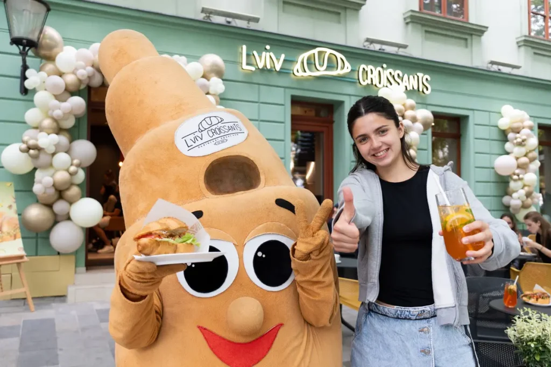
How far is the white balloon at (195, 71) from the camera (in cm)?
551.8
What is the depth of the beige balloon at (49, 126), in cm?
489.5
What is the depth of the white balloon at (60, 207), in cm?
505.9
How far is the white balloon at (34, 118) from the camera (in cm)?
495.3
